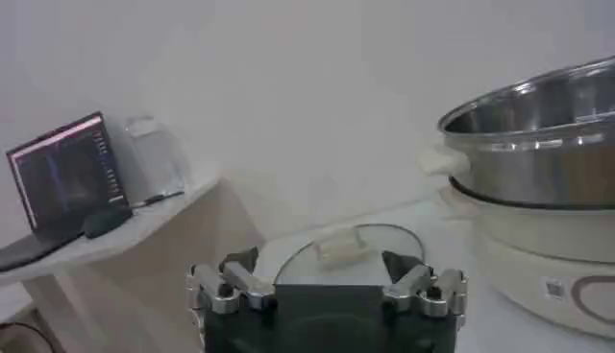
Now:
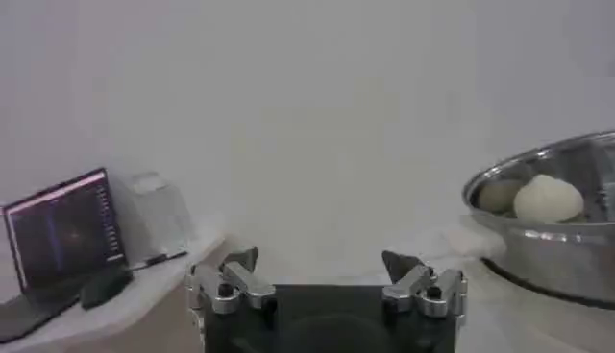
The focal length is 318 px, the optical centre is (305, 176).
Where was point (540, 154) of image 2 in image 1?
[518, 90]
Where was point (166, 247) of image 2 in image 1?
[164, 189]
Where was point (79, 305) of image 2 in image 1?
[84, 236]
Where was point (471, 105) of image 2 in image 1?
[461, 47]
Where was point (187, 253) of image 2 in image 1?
[184, 193]
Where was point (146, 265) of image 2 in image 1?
[145, 203]
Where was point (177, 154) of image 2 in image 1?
[171, 99]
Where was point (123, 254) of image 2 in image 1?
[123, 195]
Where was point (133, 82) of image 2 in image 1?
[123, 23]
